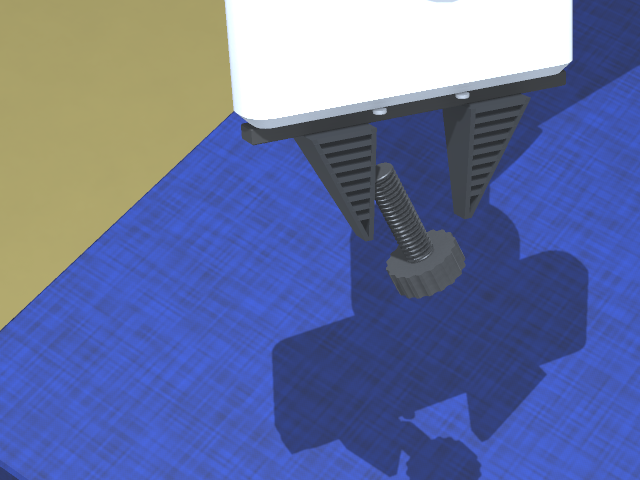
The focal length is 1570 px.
In this image, the depth of the bolt at 417,248 is roughly 590 mm.
The depth at the spot at pixel 323,148 is 554 mm.
The range from the camera to the spot at pixel 278,94 is 537 mm.
Of the spot at pixel 522,50 and the spot at pixel 220,70, the camera is closer to the spot at pixel 522,50.
Looking through the camera, the spot at pixel 470,14 is about 560 mm away.
The spot at pixel 253,265 lies at roughly 827 mm from the camera.
